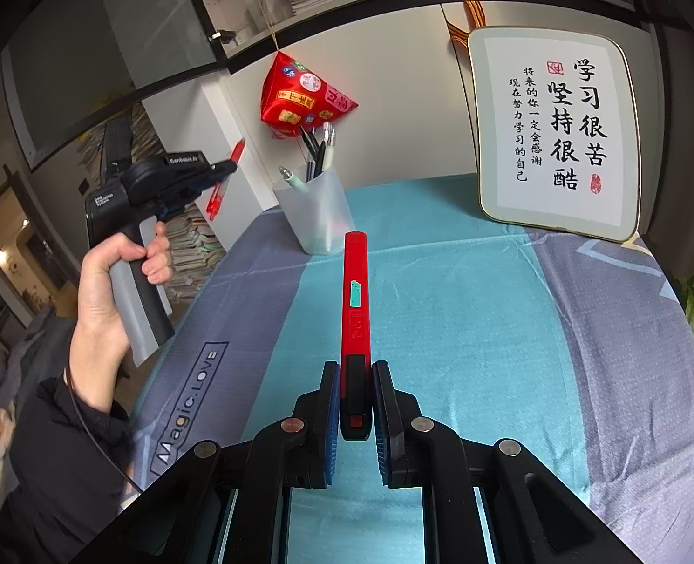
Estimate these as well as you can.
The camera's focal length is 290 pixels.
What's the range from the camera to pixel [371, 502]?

136 millimetres

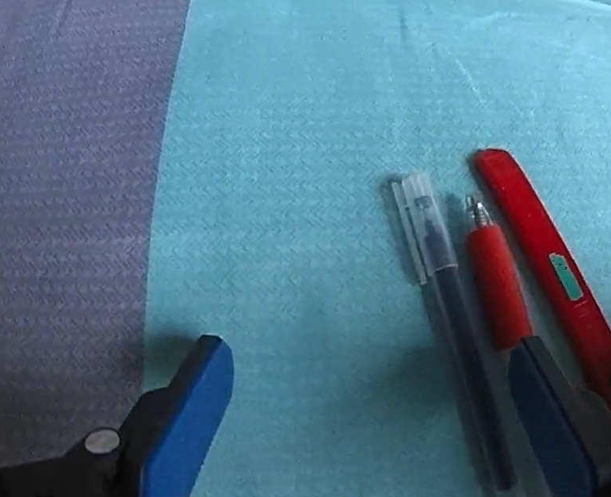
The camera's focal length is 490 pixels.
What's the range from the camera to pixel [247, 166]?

151 millimetres

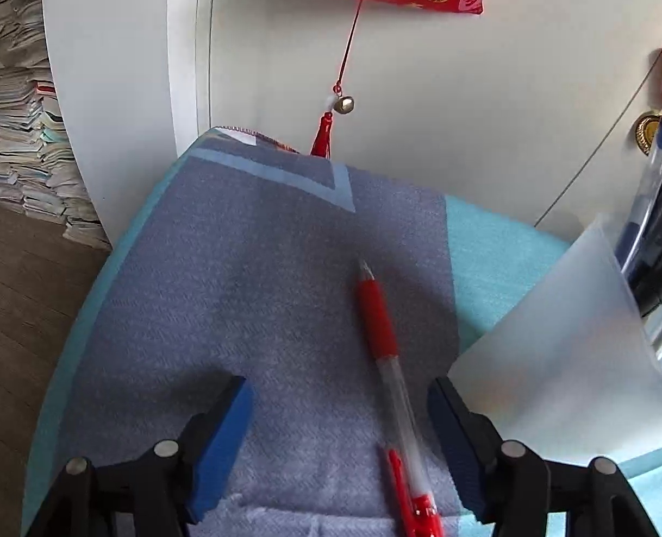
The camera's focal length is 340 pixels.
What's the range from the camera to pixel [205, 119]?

424 millimetres

